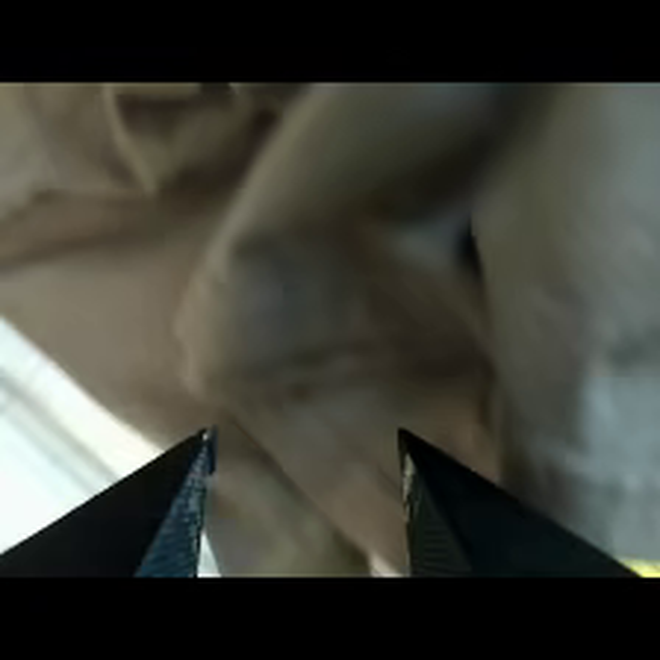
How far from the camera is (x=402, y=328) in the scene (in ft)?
0.656

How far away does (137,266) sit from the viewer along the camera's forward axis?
24.1cm

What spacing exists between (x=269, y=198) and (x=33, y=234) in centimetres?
10.7

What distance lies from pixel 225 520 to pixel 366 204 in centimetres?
13.1

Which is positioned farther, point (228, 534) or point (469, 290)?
point (228, 534)

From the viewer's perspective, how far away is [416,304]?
196mm

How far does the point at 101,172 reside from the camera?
0.227m

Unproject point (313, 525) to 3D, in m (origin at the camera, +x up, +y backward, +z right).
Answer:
(-0.055, -0.235, 0.009)

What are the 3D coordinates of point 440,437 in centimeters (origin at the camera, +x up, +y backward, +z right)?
(-2.1, -20.2, 4.5)

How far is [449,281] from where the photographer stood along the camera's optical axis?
18.9 centimetres

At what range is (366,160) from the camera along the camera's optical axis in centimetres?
18.0

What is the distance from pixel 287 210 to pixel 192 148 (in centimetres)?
3.7

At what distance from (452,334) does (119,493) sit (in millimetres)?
108

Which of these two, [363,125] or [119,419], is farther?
[119,419]

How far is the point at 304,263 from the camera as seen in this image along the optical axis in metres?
0.204

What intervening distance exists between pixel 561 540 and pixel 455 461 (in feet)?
0.122

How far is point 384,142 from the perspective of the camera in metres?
0.176

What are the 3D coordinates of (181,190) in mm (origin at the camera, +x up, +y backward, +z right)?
(57, -218, -35)

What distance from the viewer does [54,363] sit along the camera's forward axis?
11.04 inches

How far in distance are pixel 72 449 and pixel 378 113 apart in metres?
0.198
